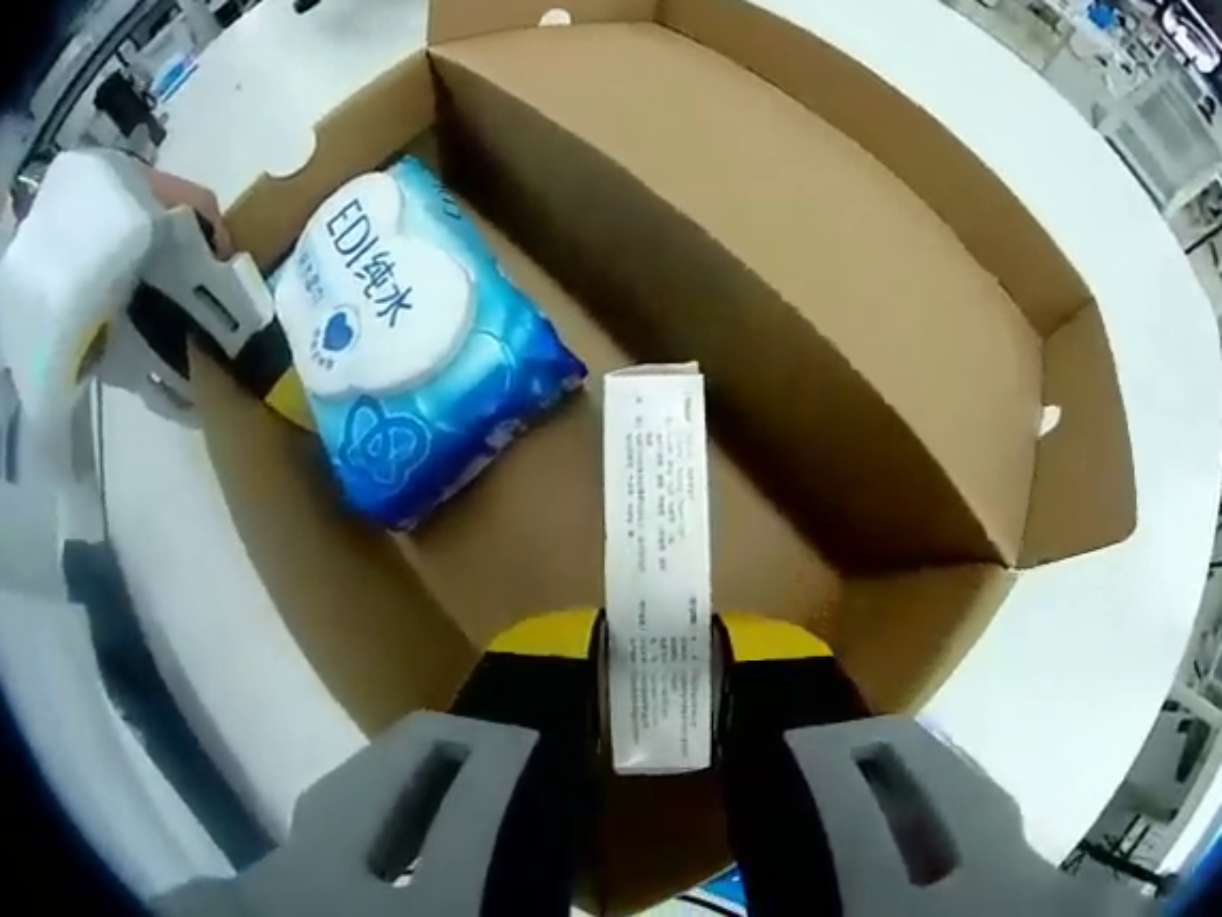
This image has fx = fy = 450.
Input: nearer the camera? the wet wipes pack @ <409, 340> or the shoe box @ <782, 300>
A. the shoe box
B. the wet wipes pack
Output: A
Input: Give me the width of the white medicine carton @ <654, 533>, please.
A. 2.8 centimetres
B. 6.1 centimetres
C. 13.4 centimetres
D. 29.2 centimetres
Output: A
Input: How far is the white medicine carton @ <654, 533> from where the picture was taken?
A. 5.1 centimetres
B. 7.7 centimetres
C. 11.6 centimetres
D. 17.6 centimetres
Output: C
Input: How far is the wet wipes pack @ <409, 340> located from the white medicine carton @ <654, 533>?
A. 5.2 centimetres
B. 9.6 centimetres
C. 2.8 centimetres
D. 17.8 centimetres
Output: B
